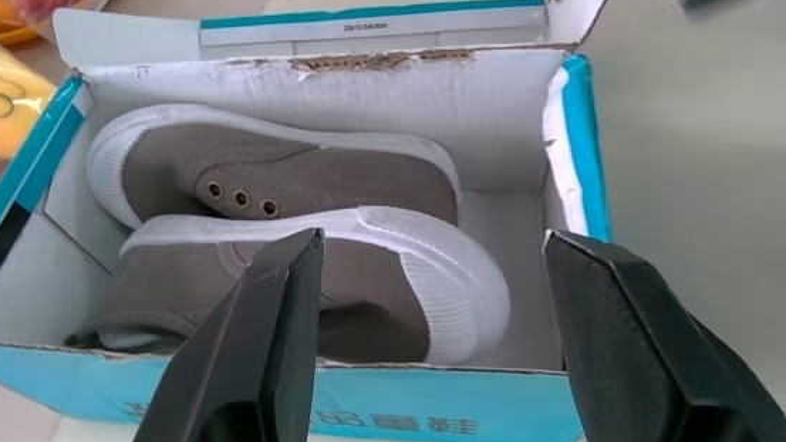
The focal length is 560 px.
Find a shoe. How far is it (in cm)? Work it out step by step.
Pixel: (195, 159)
Endpoints: (87, 167), (452, 162)
Span in the image = √((452 - 87)² + (167 - 162)²) = 365 px
Physical span ≈ 15.0 cm
Distance from the camera = focal length · physical span / span in the image = 560 · 15.0 / 365 = 23.0 cm
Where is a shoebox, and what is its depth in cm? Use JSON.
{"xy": [485, 78], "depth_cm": 21.1}
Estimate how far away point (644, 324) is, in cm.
6.8
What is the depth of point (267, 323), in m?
0.069
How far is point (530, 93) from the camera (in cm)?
21.4
